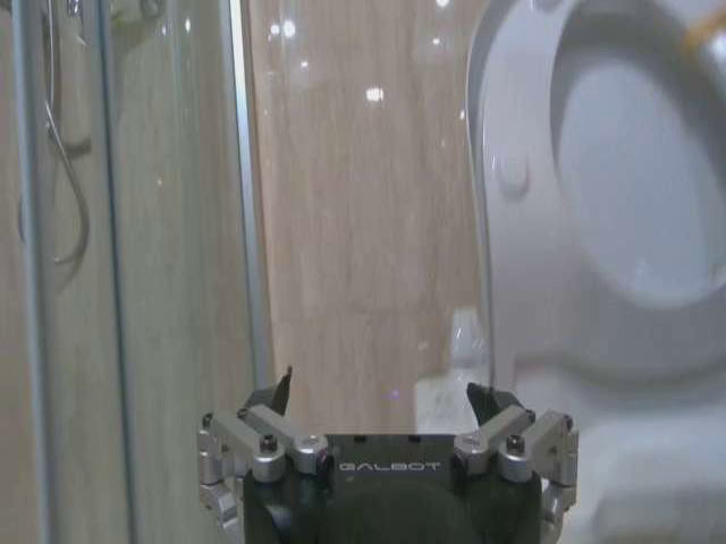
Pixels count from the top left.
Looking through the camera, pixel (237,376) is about 74 cm away.
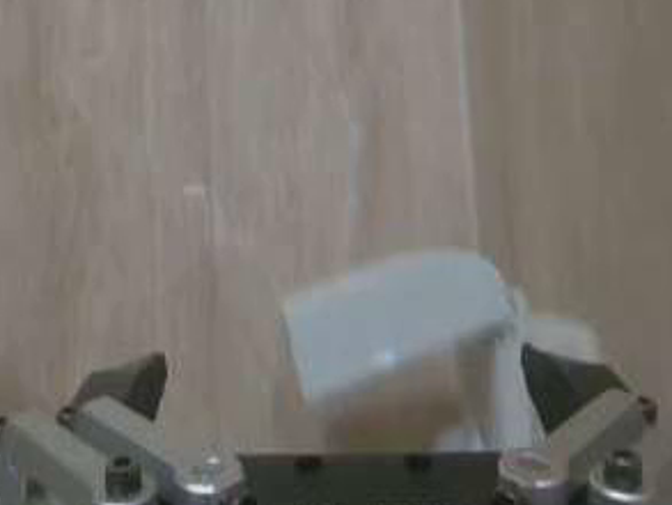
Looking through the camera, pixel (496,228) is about 48 cm away.
